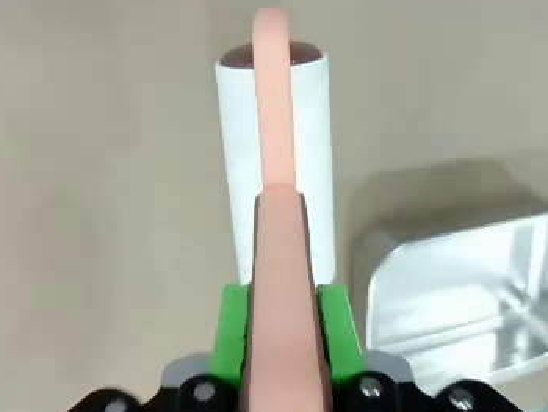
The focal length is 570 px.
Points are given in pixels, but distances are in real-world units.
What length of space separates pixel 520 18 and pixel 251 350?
13.32 inches

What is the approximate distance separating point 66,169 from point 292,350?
248mm

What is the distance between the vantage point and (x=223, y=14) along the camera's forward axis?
316mm

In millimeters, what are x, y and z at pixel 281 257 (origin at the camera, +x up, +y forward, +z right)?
(-14, 149, 2)

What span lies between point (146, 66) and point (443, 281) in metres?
0.266

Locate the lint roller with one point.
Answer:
(251, 160)

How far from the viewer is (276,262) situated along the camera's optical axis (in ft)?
0.484

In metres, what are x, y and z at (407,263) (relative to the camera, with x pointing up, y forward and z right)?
(-0.043, 0.404, 0.097)

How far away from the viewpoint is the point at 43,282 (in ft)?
1.139

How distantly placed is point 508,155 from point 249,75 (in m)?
0.273

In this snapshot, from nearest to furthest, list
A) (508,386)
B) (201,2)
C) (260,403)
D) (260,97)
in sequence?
(260,403)
(260,97)
(201,2)
(508,386)

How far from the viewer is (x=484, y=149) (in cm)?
38.8

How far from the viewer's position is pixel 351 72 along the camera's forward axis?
1.134 feet

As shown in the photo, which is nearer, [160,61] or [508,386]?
[160,61]

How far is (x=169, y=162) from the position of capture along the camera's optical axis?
13.35 inches

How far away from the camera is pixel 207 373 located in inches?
4.61

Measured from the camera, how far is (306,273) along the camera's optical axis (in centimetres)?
14.3

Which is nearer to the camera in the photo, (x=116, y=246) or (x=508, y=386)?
(x=116, y=246)
